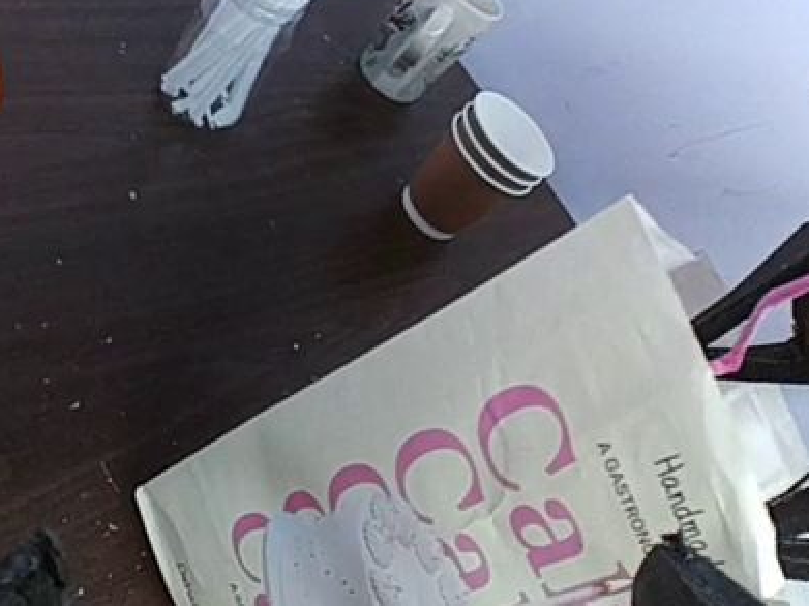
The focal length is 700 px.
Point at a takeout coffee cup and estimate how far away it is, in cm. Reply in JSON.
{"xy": [489, 160], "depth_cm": 53.8}
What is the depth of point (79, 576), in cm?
30.4
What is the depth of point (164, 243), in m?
0.454
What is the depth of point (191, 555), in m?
0.301
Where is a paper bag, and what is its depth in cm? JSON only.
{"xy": [425, 532], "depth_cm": 22.1}
